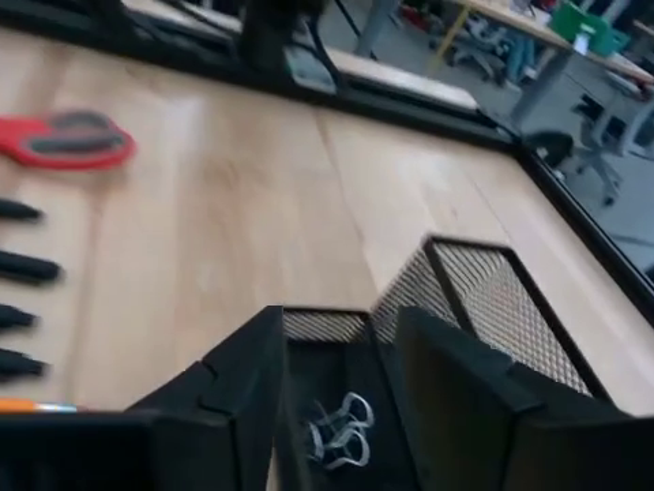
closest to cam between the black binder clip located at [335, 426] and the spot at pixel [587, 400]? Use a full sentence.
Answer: Of the black binder clip located at [335, 426] and the spot at pixel [587, 400], the shallower in depth is the spot at pixel [587, 400].
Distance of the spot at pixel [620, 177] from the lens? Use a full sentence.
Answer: From the lens, the spot at pixel [620, 177] is about 127.9 in away.
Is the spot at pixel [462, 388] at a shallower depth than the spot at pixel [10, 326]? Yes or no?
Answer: Yes.
